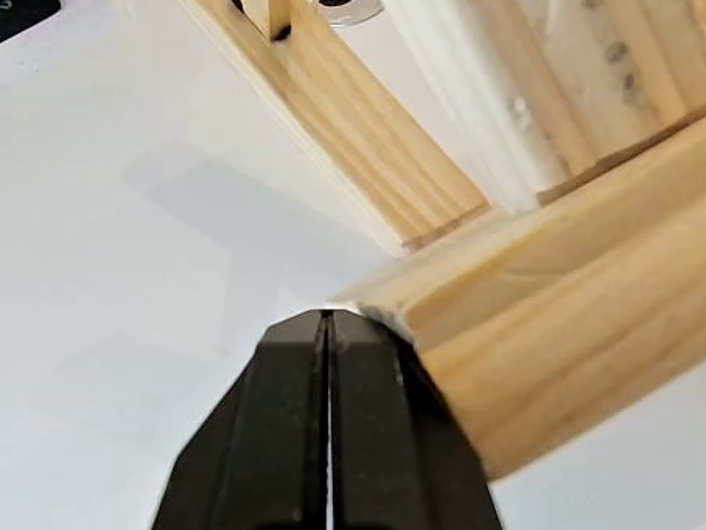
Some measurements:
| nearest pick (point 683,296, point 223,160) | Point 683,296. |
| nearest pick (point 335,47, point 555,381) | Point 555,381. |
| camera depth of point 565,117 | 3.1 inches. |
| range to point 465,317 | 3.0 inches. |
